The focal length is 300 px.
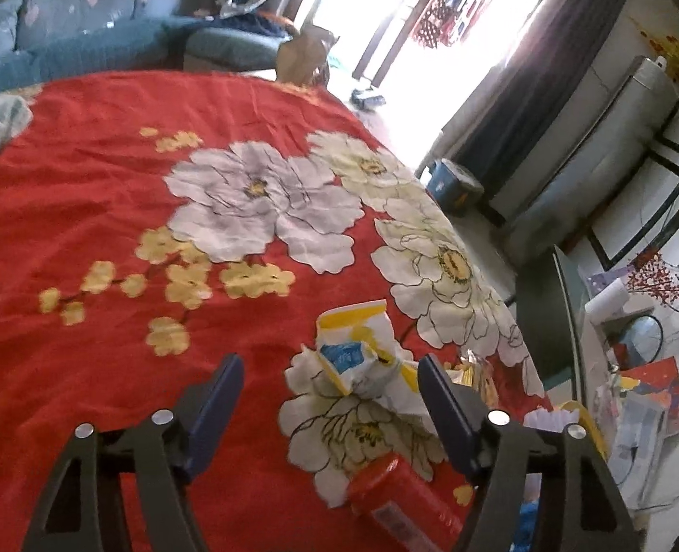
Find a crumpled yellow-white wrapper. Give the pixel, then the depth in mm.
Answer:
(357, 351), 142 mm

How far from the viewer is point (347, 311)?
152mm

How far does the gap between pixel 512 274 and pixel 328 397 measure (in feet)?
5.956

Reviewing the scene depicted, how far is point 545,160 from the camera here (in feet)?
4.921

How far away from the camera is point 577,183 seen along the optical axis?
122.7 centimetres

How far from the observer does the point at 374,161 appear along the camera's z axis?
1.114ft

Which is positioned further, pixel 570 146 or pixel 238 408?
pixel 570 146

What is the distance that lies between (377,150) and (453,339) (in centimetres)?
26.8

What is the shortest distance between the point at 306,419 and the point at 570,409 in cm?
45.4

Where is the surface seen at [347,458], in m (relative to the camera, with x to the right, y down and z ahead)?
(0.004, 0.092, 0.129)

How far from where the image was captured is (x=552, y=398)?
0.642 m

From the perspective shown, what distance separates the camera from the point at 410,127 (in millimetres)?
1127

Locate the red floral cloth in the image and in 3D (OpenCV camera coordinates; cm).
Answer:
(94, 197), at (-17.0, -5.6, 14.8)

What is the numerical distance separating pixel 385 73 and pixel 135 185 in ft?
7.698

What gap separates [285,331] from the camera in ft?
0.521

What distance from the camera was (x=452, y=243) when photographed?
0.929 feet

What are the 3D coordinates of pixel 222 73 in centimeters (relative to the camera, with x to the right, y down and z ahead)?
(-18.9, -33.4, 37.5)

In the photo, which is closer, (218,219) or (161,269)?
(161,269)

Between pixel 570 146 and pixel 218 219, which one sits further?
pixel 570 146
